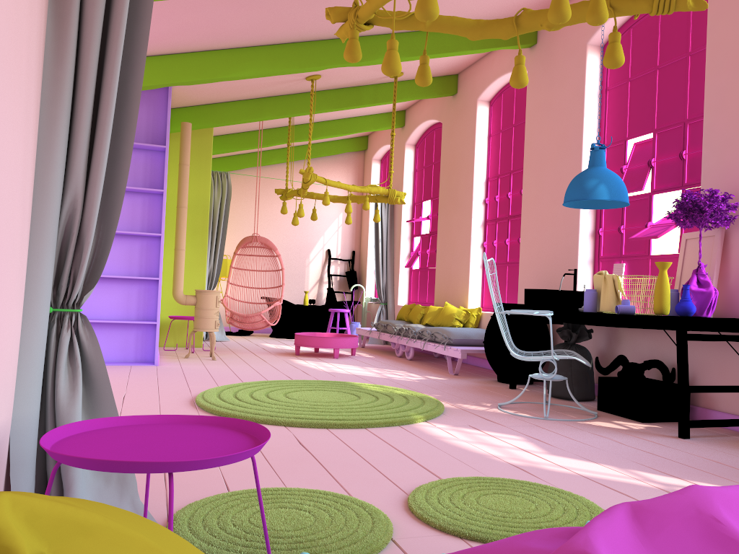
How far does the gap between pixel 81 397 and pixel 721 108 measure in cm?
490

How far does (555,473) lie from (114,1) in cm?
291

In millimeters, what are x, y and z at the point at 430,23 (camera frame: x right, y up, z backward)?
(343, 1469, -3601)

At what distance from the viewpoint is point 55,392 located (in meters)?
2.27

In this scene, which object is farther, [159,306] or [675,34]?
[159,306]

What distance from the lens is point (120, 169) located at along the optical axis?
2475 millimetres

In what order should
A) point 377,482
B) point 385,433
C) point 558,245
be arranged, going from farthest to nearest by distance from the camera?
point 558,245 → point 385,433 → point 377,482

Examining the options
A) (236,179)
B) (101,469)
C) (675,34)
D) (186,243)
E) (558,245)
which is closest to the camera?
(101,469)

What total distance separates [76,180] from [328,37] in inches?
186

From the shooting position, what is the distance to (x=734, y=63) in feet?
15.8

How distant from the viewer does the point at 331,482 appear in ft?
9.61

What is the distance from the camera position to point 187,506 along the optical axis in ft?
8.03

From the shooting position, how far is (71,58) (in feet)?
7.69

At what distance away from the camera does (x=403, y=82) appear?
9.03m

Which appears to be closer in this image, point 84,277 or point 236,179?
point 84,277

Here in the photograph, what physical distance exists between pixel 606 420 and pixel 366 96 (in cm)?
574

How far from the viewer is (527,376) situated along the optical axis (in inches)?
261

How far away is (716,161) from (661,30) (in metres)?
1.64

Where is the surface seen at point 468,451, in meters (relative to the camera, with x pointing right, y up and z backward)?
(0.56, -0.95, -3.62)

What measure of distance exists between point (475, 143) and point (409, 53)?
218cm

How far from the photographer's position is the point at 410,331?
8.56m

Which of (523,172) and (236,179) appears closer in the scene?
(523,172)

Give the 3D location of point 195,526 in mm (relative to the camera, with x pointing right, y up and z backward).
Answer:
(-603, -840, -2215)
